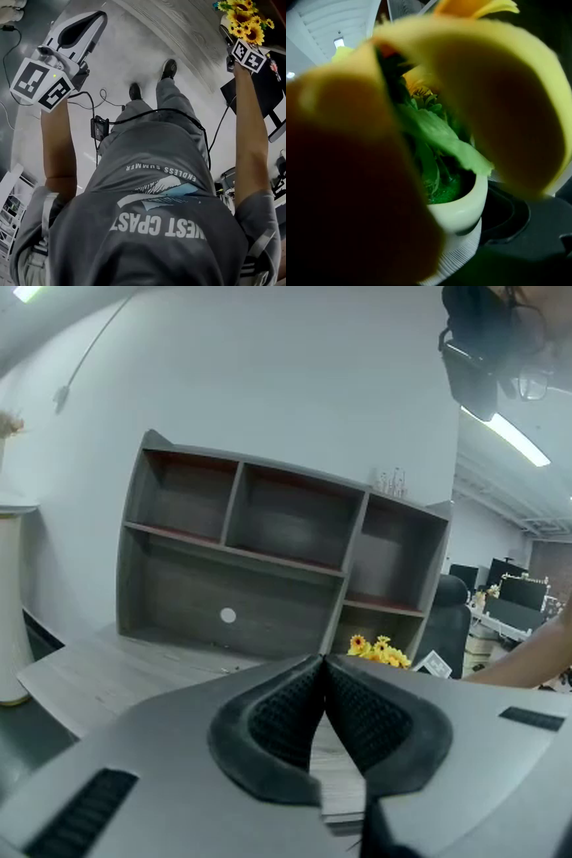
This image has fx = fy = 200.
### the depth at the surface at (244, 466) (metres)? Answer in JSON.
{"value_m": 0.376}

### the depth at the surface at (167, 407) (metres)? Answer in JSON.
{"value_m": 0.469}

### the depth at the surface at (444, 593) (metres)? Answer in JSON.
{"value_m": 0.704}

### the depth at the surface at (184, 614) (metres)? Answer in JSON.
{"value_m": 0.530}

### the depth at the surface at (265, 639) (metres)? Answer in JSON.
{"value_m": 0.519}

